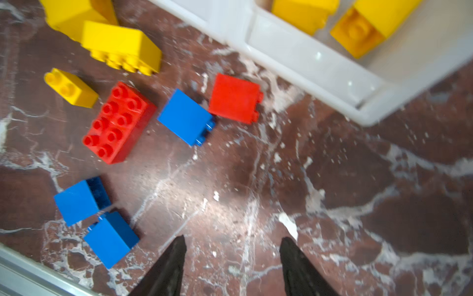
How far apart sideways are the gripper tips and the square yellow brick seen at [63, 81], and in what direction?
A) 14.9 cm to the left B) 14.9 cm to the right
Answer: A
How far should the end effector advance along its axis to be level with the square yellow brick seen at [63, 81]?
A) 21.0 cm B) 44.3 cm C) 10.0 cm D) 4.7 cm
Answer: C
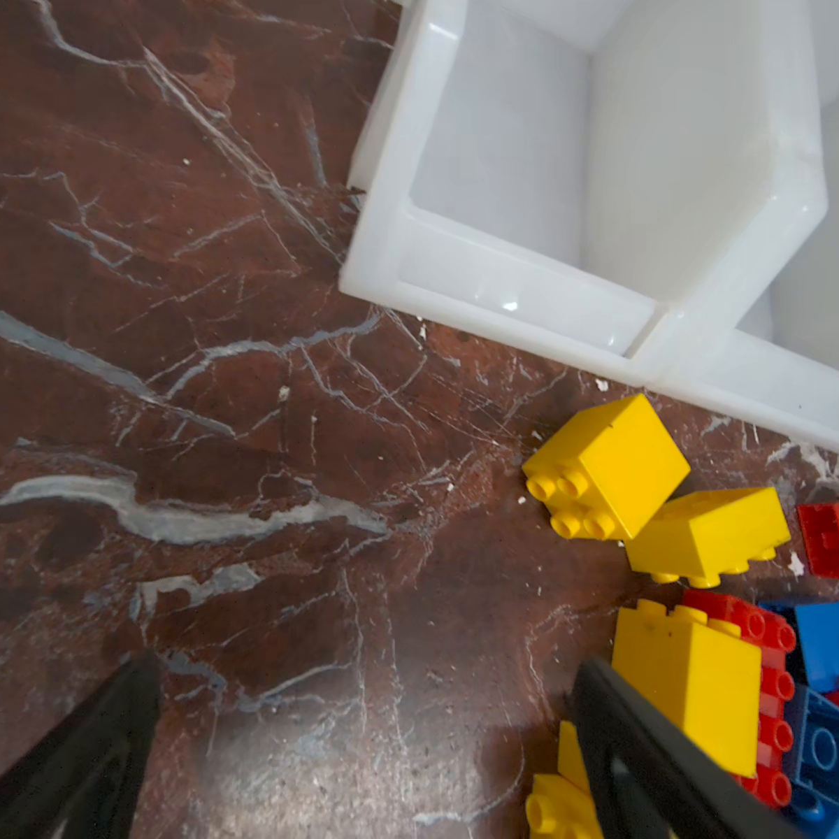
How far apart sideways are the gripper tips and the yellow lego seen at [606, 470], and in what direction?
A) 8.3 cm to the right B) 8.3 cm to the left
Answer: A
How far should the end effector advance along its axis to be level with the blue lego seen at [821, 764]?
A) 4.3 cm B) 6.4 cm
Answer: A
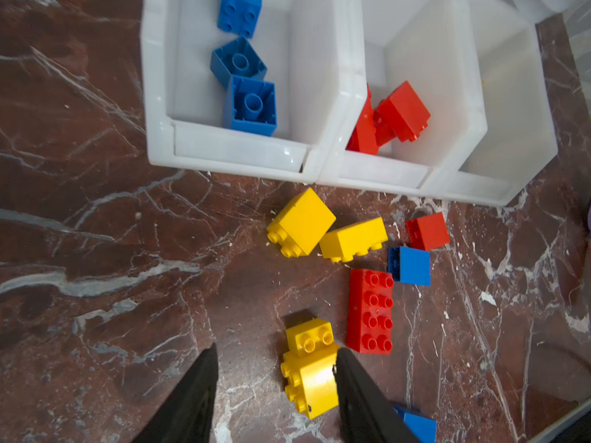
How far apart sideways are the gripper tips and the blue lego seen at [234, 59], and in what direction?
A) 3.0 cm to the right B) 3.0 cm to the left
Answer: B
How far should the end effector advance along its axis to be level with the blue lego seen at [234, 59]?
A) 16.8 cm B) 10.5 cm C) 6.6 cm
Answer: A
